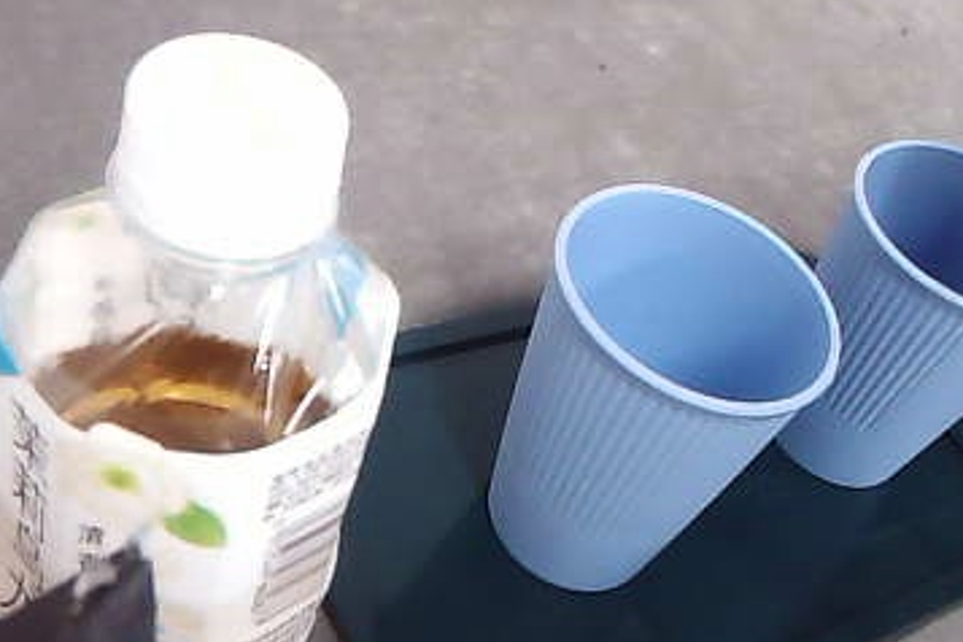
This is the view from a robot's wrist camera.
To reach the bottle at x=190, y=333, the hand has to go left.
